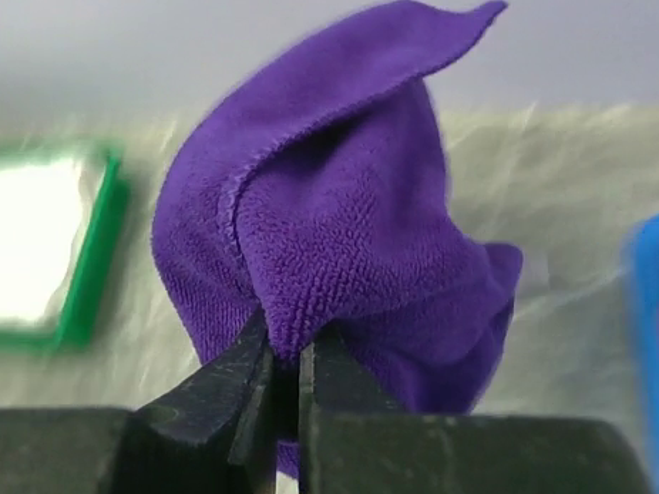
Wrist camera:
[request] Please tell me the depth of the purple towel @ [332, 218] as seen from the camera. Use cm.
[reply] 12.8 cm
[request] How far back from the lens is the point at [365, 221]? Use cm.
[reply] 13.1 cm
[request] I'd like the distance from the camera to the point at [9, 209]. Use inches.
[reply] 25.0 in
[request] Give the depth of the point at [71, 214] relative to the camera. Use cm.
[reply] 61.0 cm
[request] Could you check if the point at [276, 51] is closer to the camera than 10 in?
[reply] no
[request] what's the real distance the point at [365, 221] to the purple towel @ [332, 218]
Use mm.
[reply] 8 mm
